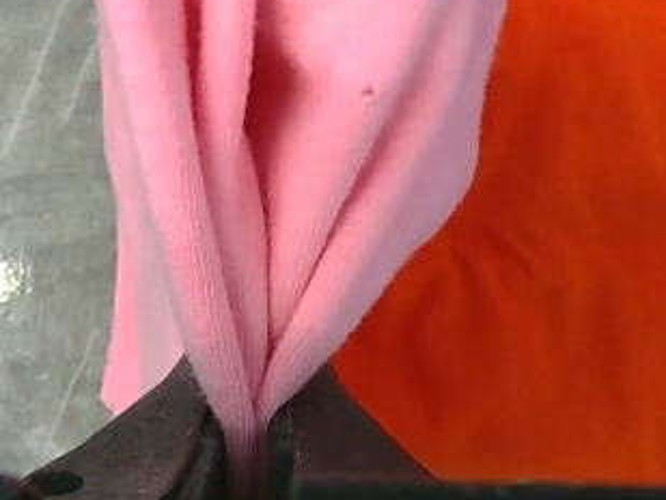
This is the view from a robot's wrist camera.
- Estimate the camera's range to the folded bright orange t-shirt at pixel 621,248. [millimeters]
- 316 mm
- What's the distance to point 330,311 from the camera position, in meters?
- 0.105 m
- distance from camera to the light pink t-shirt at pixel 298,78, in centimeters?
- 10.5 cm
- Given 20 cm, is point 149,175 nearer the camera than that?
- Yes
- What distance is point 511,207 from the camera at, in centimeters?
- 31.3 cm
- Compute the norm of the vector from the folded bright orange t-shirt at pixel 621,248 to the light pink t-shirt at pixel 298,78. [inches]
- 9.4 in
